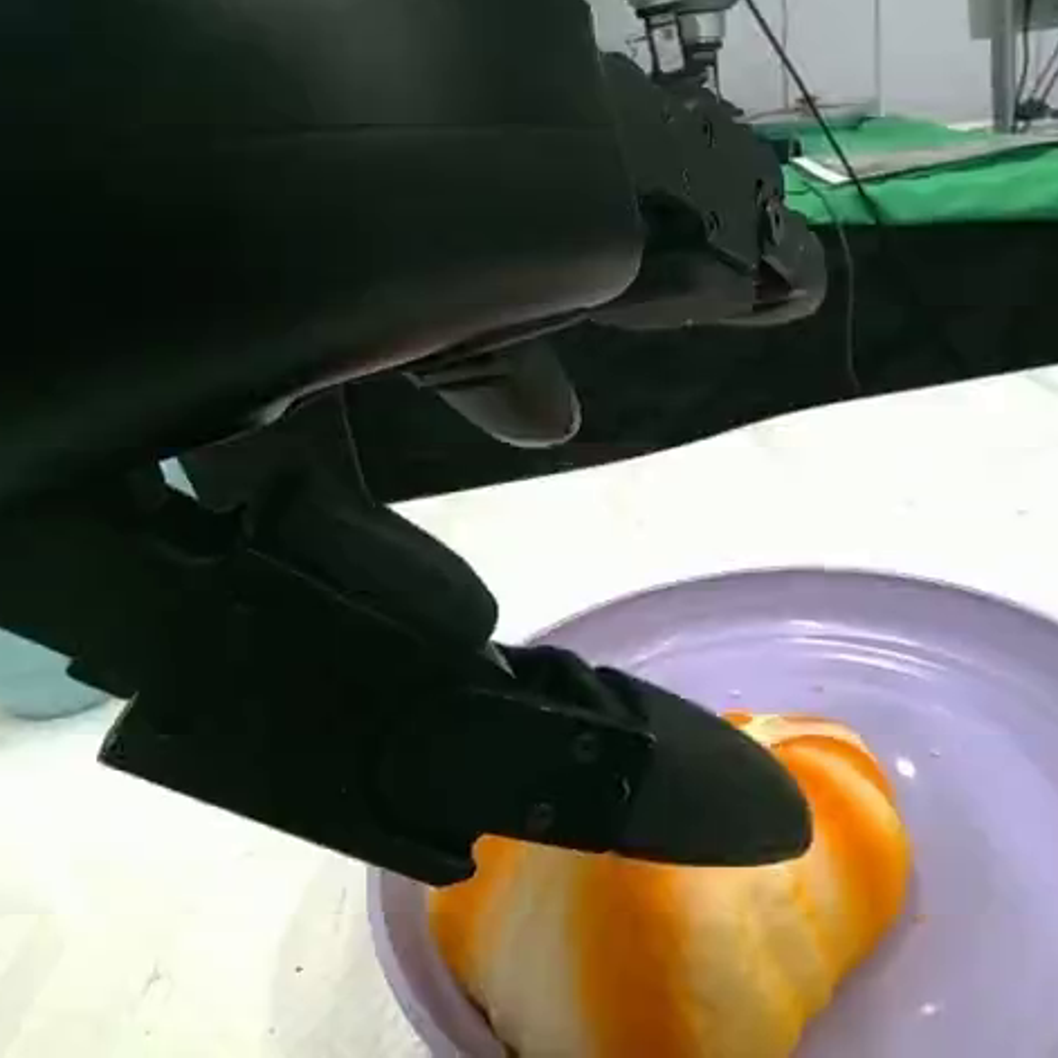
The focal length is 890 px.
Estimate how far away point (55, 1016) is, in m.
0.209
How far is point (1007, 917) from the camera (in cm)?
19.6
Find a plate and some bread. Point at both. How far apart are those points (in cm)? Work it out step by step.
Plate: at (1047, 724), depth ≈ 24.0 cm
Bread: at (688, 922), depth ≈ 15.3 cm
Difference in the image plane ≈ 10.2 cm
Depth difference = 24.0 - 15.3 = 8.7 cm
Distance = √(difference in the image plane² + depth difference²) = √(10.2² + 8.7²) = 13.4 cm
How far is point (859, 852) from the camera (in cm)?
17.8
